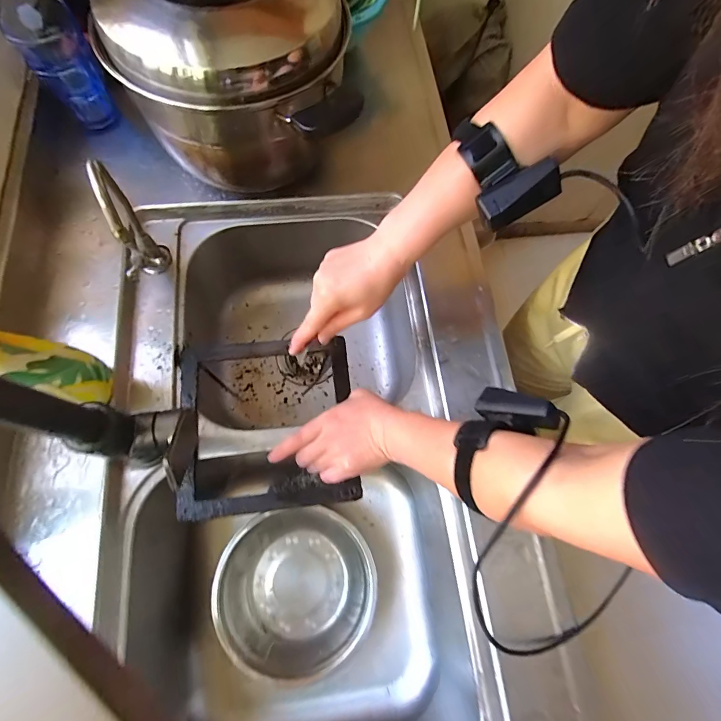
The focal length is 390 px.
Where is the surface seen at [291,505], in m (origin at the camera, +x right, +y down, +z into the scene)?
(-0.077, 0.163, 0.436)

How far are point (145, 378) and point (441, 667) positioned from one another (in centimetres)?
52.3

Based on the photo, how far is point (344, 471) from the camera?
0.440 meters

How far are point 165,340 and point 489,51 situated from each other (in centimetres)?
106.7

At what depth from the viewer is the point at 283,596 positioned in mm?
553

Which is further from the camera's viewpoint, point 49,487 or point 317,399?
point 317,399

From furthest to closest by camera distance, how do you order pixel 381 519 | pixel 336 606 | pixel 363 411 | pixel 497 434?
1. pixel 381 519
2. pixel 336 606
3. pixel 363 411
4. pixel 497 434

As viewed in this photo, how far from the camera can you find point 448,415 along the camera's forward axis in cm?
46.4

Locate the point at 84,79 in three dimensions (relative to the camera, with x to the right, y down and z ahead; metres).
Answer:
(-0.361, -0.367, 0.521)

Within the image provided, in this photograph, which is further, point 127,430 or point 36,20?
point 36,20

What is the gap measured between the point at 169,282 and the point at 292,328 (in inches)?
8.82

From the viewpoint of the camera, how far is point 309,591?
0.556 m

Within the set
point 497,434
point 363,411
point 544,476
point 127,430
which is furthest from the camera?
point 363,411

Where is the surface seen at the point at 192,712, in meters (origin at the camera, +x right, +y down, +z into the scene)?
(-0.201, 0.422, 0.461)

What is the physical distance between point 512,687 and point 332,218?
1.964 feet

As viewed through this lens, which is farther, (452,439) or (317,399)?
(317,399)

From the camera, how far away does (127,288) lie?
19.26 inches

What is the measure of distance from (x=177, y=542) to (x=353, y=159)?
0.760m

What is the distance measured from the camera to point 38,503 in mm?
406

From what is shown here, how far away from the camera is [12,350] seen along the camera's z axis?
0.335m

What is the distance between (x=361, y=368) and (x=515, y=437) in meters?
0.386

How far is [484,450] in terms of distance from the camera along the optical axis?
30.8 cm

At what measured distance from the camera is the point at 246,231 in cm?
57.1
